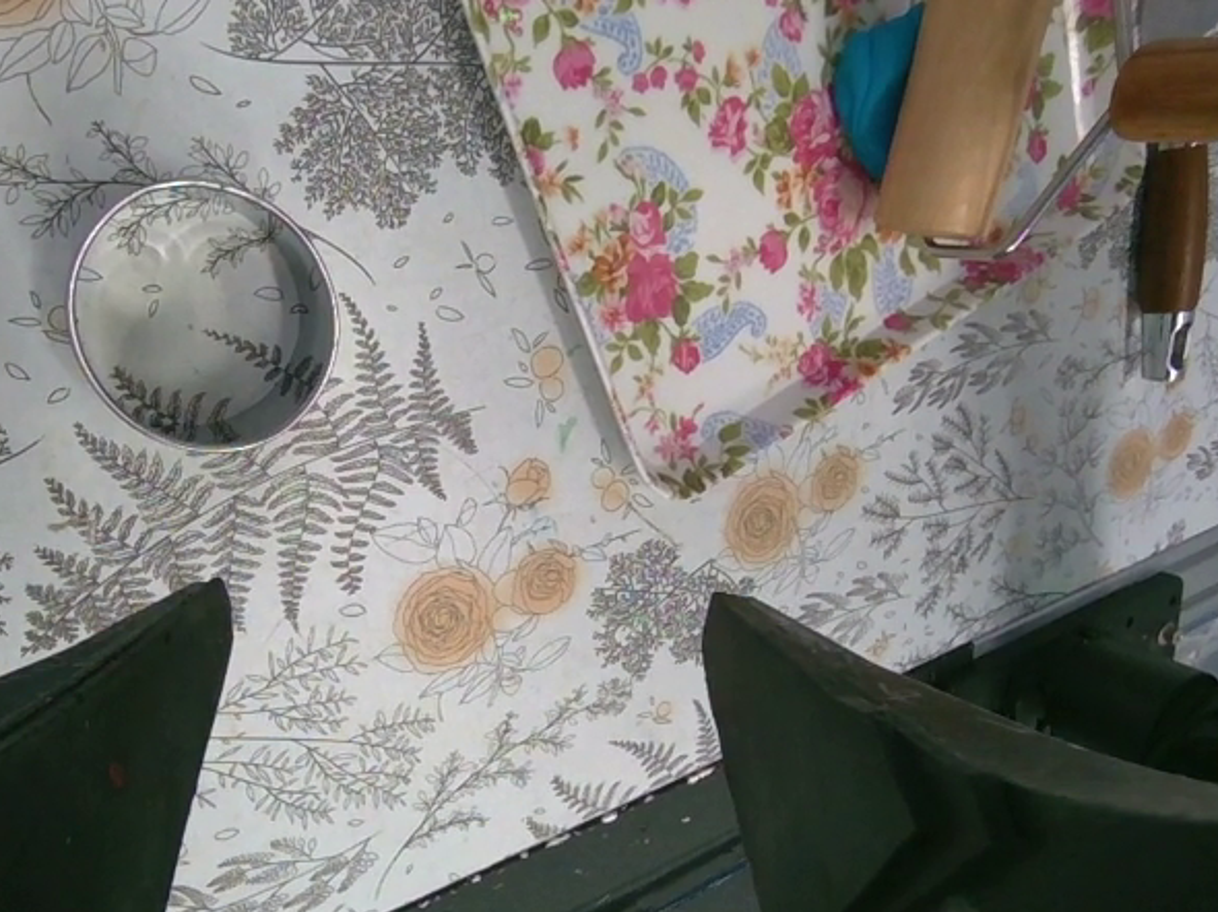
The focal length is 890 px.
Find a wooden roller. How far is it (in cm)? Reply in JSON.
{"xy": [956, 139], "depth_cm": 30.5}
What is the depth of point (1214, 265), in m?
0.47
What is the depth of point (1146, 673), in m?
0.44
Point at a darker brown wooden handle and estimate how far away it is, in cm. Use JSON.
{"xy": [1175, 186], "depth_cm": 41.6}
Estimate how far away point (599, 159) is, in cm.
30.1
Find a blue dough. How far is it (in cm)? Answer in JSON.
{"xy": [870, 73], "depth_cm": 32.3}
